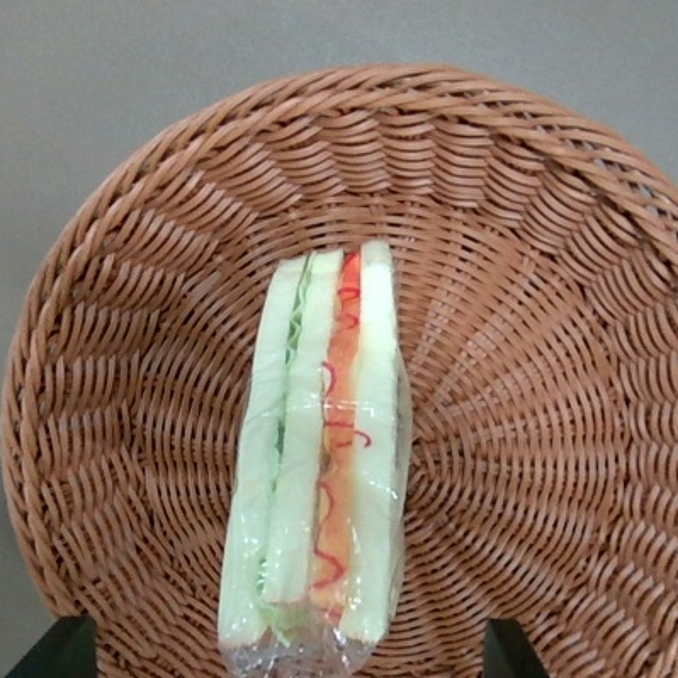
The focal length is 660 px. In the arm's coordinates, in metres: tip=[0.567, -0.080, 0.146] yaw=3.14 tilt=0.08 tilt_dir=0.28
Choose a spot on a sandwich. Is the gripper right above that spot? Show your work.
Sandwich: pixel (320, 468)
Spot straight below the gripper: (305, 592)
Offset right in the picture ≈ 0.002 m
Offset up in the picture ≈ 0.029 m
Picture right, in the arm's axes = (cos(yaw), sin(yaw)) = (cos(3.14), sin(3.14)) = (-1.000, 0.002)
Picture up, in the arm's axes = (-sin(yaw), cos(yaw)) = (-0.002, -1.000)
Move = offset right × picture right + offset up × picture up = 0.002 × (-1.000, 0.002) + 0.029 × (-0.002, -1.000) = (-0.002, -0.029) m
Goal = tip + move = (0.567, -0.080) + (-0.002, -0.029) = (0.565, -0.109) m
Length of the move = √((-0.002)² + (-0.029)²) = 0.029 m
Lined up (within 0.02 m)? 0.029 ≥ 0.02, so no
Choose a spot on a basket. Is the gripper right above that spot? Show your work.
Basket: pixel (595, 427)
Spot straight below the gripper: (305, 592)
Offset right in the picture ≈ 0.110 m
Offset up in the picture ≈ 0.023 m
Picture right, in the arm's axes = (cos(yaw), sin(yaw)) = (cos(3.14), sin(3.14)) = (-1.000, 0.002)
Picture up, in the arm's axes = (-sin(yaw), cos(yaw)) = (-0.002, -1.000)
Move = offset right × picture right + offset up × picture up = 0.110 × (-1.000, 0.002) + 0.023 × (-0.002, -1.000) = (-0.110, -0.023) m
Goal = tip + move = (0.567, -0.080) + (-0.110, -0.023) = (0.457, -0.103) m
Length of the move = √((-0.110)² + (-0.023)²) = 0.112 m
Lined up (within 0.02 m)? 0.112 ≥ 0.02, so no
